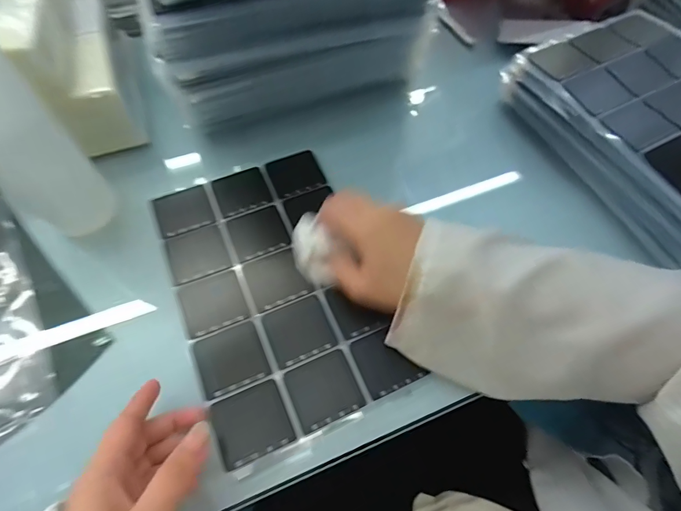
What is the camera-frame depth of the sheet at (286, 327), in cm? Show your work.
Edges: (210, 181), (327, 426)
Actual size parallel to the image plane: about 24.4 cm
Apparent size = sqrt((327 - 210)^2 + (426 - 181)^2) = 272 px
Focal length: about 390 px
Distance = focal length * actual size / apparent size = 390 * 24.4 / 272 = 35.0 cm
